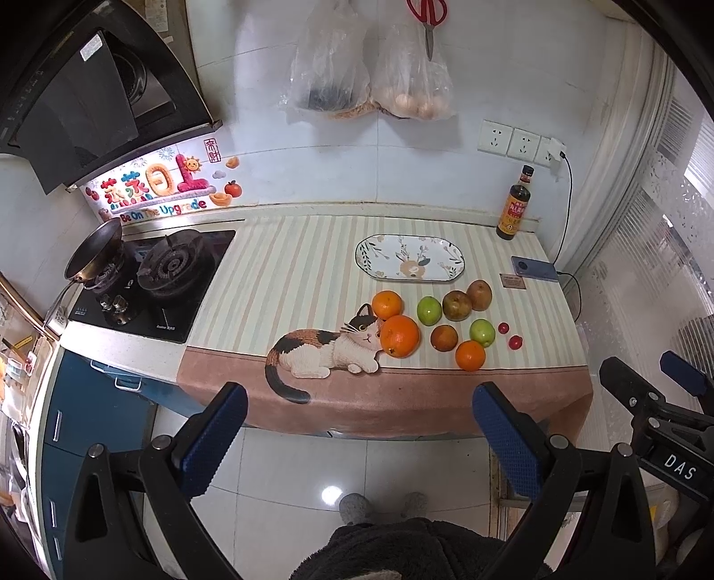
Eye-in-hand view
Was the camera aimed too far left to have the phone centred? Answer: yes
If I push the phone from its left side, will it move away from the centre or toward the centre of the photo? Answer: away from the centre
